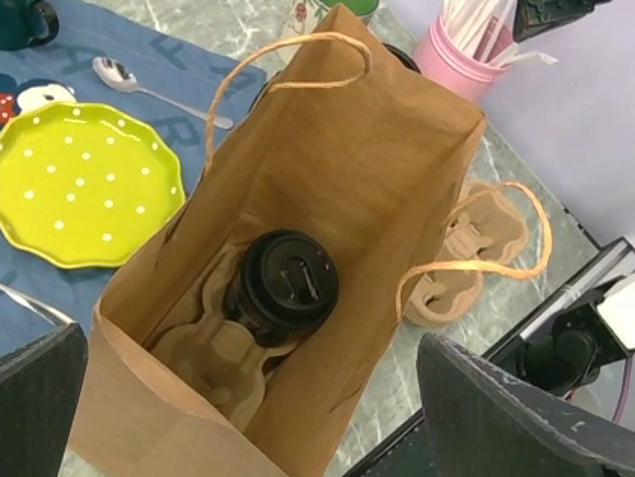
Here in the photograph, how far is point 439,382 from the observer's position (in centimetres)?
13.2

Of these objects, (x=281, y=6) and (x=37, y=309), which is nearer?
(x=37, y=309)

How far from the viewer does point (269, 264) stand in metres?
0.500

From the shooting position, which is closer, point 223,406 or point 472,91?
point 223,406

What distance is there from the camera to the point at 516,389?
10.5cm

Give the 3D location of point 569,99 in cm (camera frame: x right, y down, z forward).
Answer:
(34.3, -18.9, 84.5)

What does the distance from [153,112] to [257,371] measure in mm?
329

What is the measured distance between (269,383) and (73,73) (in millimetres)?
413

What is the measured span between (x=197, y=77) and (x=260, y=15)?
165mm

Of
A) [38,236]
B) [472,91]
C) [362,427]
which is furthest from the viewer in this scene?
[472,91]

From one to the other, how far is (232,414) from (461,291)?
11.19 inches

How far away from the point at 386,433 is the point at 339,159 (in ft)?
0.966

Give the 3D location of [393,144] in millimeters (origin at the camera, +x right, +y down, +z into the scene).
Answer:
(53, -66, 431)

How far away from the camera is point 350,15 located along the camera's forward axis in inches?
15.08

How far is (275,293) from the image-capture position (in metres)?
0.489

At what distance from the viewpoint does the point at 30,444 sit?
11.1 cm

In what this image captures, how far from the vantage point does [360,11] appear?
75.6 cm

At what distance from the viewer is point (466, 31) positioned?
73.4 cm

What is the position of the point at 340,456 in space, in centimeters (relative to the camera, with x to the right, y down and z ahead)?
(2.2, 21.2, 56.7)

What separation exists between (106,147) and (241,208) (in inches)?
7.19

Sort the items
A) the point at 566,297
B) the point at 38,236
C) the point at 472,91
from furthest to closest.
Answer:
1. the point at 566,297
2. the point at 472,91
3. the point at 38,236

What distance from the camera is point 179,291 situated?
0.504 meters
